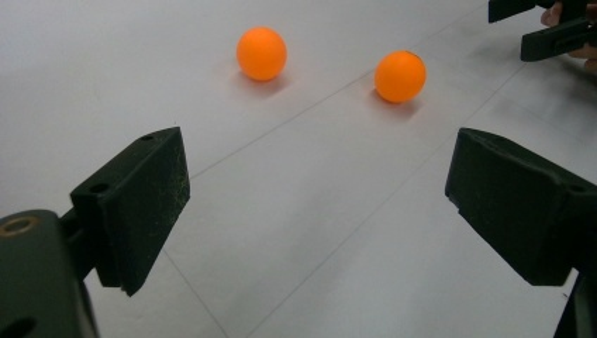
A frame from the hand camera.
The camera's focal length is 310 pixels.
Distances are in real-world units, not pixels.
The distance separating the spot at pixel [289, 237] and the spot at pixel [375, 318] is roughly 6.1 centimetres.
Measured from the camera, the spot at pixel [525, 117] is 27.1 centimetres away.
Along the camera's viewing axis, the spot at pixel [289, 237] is 17.5 centimetres out.
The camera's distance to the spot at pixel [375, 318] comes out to 15.4 centimetres.
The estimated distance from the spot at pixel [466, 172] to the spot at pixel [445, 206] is 12.4 centimetres.
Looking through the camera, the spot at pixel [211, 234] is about 17.0 centimetres away.
